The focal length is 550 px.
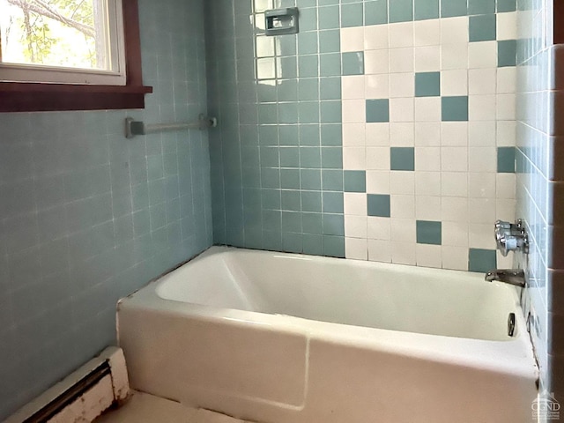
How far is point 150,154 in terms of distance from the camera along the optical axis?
221cm

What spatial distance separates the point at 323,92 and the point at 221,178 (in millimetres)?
642

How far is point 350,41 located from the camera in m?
2.25

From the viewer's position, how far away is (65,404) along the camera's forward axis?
173cm

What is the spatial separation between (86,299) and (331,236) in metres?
1.06

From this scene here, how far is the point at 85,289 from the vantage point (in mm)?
1881

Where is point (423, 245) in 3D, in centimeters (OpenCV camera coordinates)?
(58, 14, 227)

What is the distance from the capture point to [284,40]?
2.37 m

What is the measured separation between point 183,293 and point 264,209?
551 mm

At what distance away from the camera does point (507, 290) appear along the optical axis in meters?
2.03

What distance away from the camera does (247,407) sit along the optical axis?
1.84 meters

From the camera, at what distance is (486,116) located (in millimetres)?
2090

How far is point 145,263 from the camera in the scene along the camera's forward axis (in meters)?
2.20

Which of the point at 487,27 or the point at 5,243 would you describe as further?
the point at 487,27

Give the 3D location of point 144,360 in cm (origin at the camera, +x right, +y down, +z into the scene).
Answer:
(-50, 55, 201)

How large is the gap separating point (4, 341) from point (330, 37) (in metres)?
1.64

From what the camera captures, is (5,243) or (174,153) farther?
(174,153)

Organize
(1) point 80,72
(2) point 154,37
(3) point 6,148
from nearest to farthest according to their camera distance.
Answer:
(3) point 6,148
(1) point 80,72
(2) point 154,37

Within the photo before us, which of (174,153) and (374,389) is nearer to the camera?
(374,389)

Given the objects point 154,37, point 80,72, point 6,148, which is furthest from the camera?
point 154,37

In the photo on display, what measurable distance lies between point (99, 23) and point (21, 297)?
1010 mm

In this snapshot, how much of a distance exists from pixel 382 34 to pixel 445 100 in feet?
1.20

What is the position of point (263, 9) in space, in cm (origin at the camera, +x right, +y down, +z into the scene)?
(-8, -88, 238)
